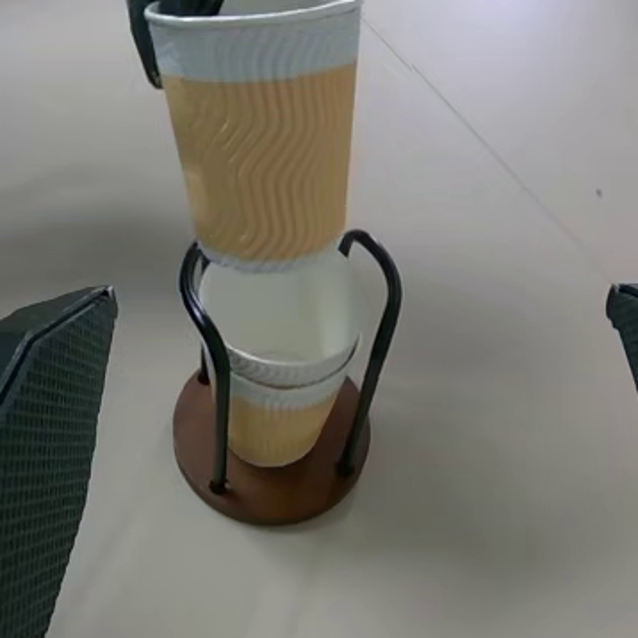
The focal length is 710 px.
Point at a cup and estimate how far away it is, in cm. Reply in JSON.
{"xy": [259, 75], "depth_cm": 20.5}
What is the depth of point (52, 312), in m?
0.086
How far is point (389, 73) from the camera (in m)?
0.640
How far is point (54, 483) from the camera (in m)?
0.077
